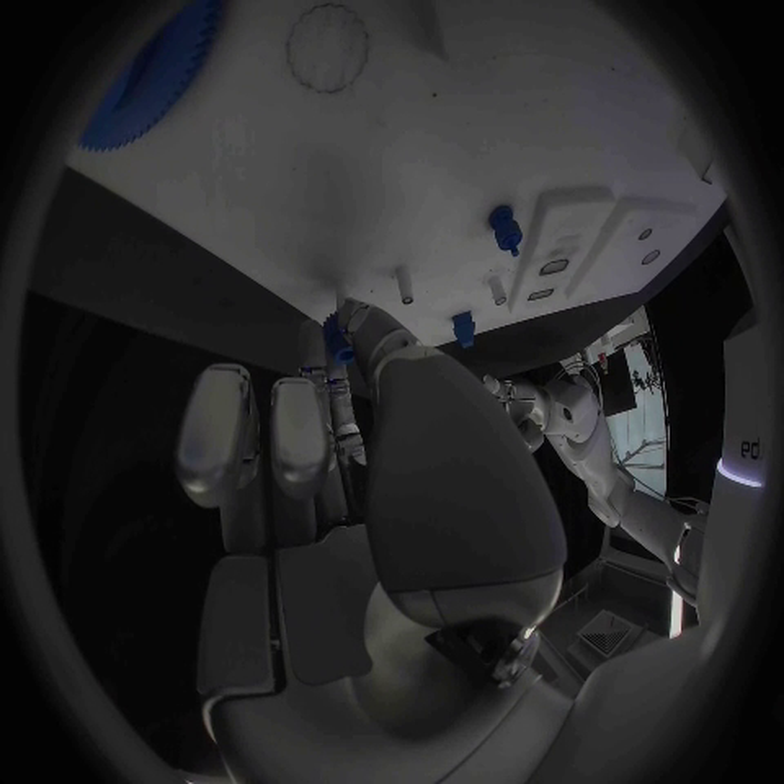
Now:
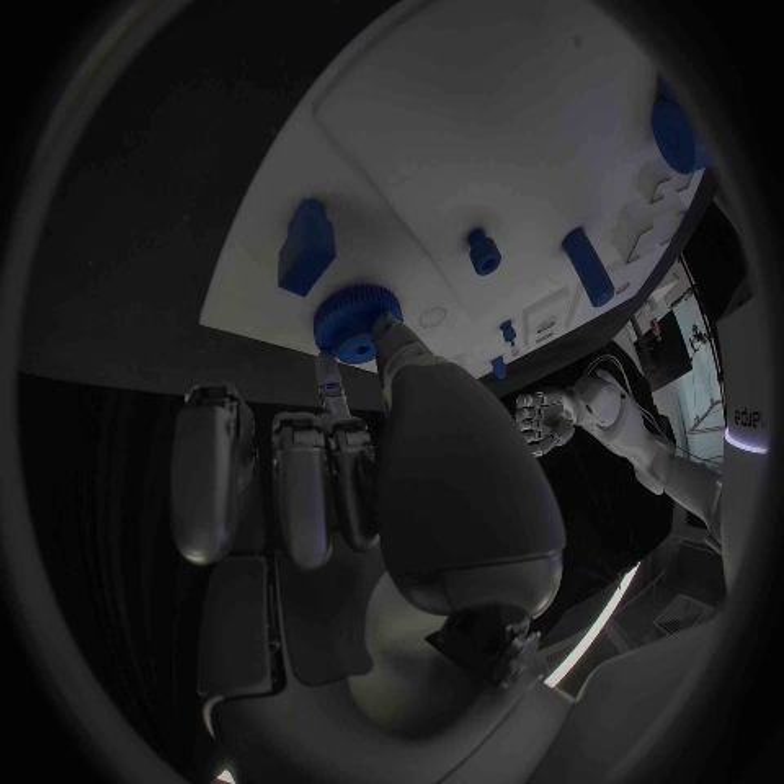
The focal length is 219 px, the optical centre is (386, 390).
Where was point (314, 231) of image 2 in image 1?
moved
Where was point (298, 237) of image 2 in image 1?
moved
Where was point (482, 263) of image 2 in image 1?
moved
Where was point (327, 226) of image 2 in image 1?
moved
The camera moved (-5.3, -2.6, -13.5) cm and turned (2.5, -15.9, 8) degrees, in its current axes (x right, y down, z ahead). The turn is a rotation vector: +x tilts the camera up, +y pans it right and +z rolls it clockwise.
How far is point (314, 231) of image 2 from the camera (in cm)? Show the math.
Same point in image 1: it moved, so can't triangulate
Depth by eye ≈ 6.8 cm
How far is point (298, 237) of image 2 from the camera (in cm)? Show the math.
Same point in image 1: it moved, so can't triangulate
Depth by eye ≈ 7.0 cm
